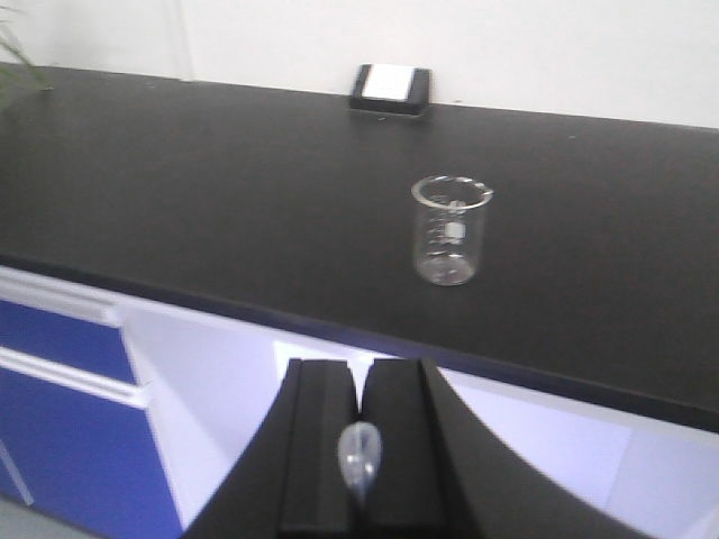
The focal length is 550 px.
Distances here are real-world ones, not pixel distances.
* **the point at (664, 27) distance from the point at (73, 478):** 127.1 cm
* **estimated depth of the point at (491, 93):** 108.0 cm
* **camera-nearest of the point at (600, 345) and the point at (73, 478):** The point at (600, 345)
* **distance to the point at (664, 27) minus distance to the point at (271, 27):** -22.2 cm
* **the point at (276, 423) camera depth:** 9.5 cm
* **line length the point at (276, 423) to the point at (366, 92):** 104.0 cm
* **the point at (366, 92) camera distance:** 107.6 cm
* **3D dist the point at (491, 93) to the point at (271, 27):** 47.4 cm
